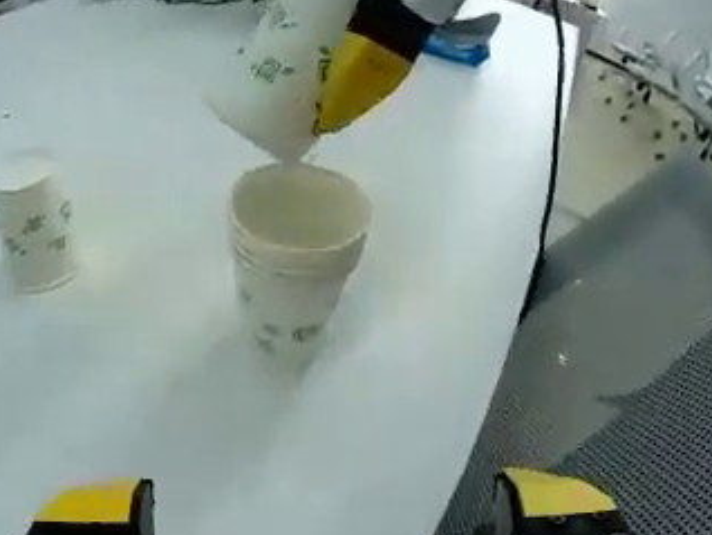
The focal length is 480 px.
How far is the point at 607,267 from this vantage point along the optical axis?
13.96 inches

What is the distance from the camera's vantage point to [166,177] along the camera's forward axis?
0.404m

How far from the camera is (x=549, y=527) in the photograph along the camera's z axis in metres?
0.079

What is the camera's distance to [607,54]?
13.519 ft

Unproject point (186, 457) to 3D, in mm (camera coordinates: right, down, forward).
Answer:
(-91, 105, 233)

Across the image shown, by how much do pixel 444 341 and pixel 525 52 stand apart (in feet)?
3.089

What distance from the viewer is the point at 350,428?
0.268 meters

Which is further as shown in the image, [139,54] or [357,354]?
[139,54]

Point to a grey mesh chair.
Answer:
[645, 397]

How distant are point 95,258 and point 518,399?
0.331 metres

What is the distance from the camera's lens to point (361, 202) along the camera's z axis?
249 millimetres

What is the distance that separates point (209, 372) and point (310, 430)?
2.81 inches

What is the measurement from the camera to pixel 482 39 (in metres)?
0.778

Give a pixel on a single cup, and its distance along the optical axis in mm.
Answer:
[34, 222], 254 mm

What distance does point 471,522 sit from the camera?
0.799ft

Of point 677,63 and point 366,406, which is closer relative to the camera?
point 366,406

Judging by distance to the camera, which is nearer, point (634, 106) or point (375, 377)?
point (375, 377)

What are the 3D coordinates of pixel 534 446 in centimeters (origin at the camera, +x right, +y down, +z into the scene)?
(12.0, 11.9, 28.4)

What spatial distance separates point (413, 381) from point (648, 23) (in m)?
5.301
